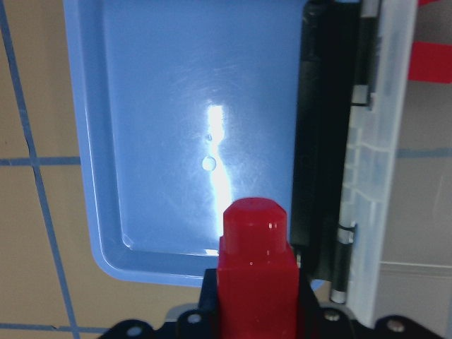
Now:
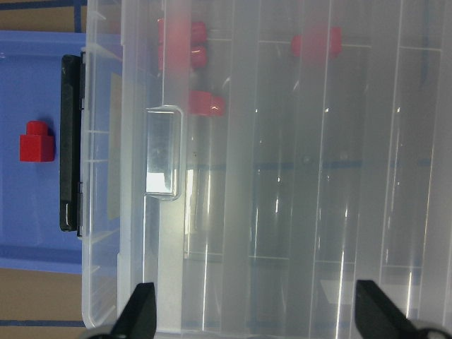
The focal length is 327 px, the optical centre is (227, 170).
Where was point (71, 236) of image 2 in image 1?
hidden
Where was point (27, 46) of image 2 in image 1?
out of view
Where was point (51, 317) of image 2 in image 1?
out of view
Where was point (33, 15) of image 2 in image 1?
out of view
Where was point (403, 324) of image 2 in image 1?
on the gripper
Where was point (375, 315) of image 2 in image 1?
on the gripper
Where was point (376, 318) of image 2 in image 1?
on the gripper
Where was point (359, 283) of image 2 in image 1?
on the gripper
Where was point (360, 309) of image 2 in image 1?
on the gripper
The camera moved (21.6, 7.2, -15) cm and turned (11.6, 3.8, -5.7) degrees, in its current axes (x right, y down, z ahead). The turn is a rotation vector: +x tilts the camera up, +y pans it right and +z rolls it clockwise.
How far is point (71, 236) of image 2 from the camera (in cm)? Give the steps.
Match in image 1: hidden, so can't triangulate
Depth ≈ 48.4 cm
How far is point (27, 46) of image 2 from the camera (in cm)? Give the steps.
Match in image 1: out of view, so can't triangulate
Depth ≈ 45.4 cm
